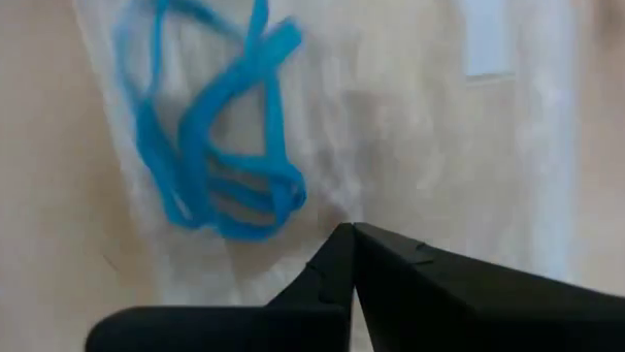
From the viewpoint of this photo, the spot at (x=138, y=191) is 98 mm away.
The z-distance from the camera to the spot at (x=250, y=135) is 108 mm.
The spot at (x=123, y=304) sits 99 mm from the camera.
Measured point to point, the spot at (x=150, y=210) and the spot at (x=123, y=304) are 29 mm apart.
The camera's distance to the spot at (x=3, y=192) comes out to 88 mm.
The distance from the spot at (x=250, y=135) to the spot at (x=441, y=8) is 80 mm.
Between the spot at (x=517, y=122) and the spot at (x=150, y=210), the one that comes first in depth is the spot at (x=150, y=210).
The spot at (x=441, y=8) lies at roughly 116 mm from the camera.
